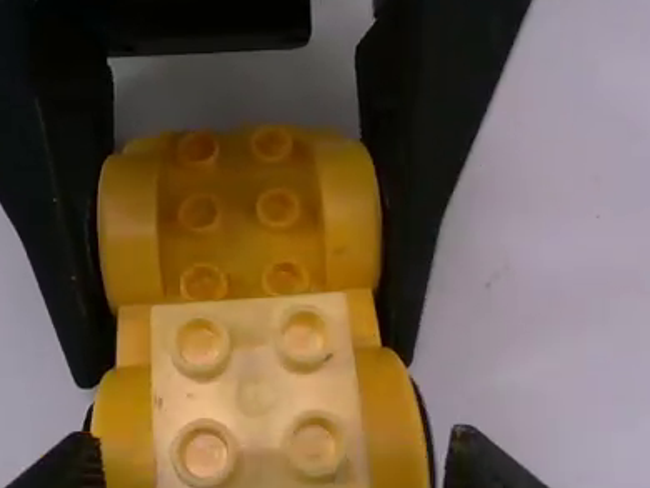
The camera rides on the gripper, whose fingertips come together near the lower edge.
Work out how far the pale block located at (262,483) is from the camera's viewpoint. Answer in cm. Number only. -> 10
